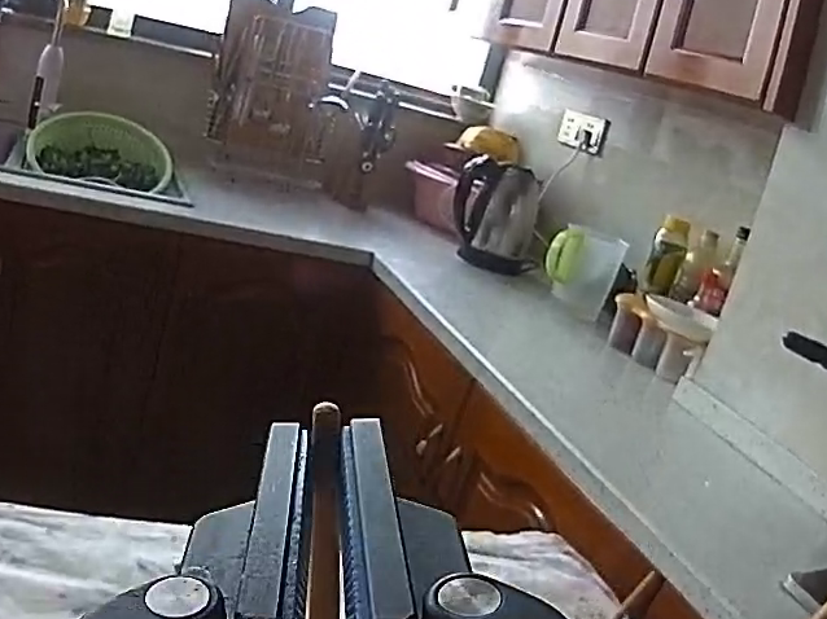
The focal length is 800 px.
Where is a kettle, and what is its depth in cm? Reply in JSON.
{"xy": [494, 193], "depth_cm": 164.7}
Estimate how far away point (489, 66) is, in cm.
228.6
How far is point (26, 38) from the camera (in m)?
1.75
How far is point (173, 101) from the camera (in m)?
1.87
